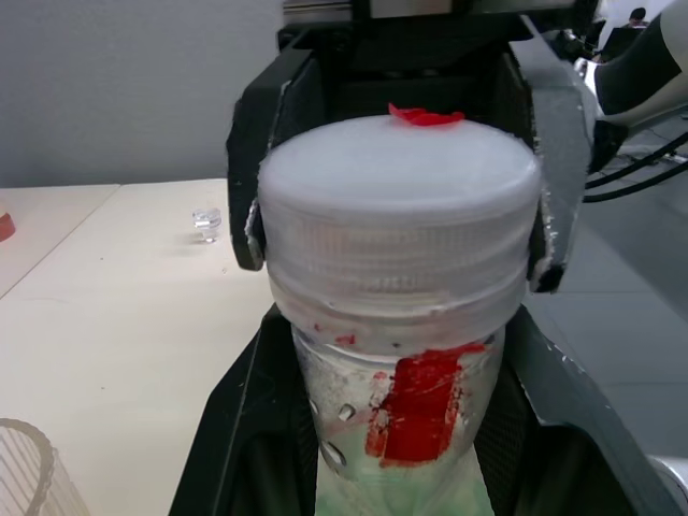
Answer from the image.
depth of the spot at (307, 356)
Answer in centimeters. Digits only.
Answer:
6.3
Of the two, the spot at (296, 332) and the spot at (291, 79), which one is farther back?
Answer:
spot at (291, 79)
Based on this photo, what's the distance between the spot at (556, 20) and the spot at (296, 332) (centimeters)? Digits only.
Answer:
9.3
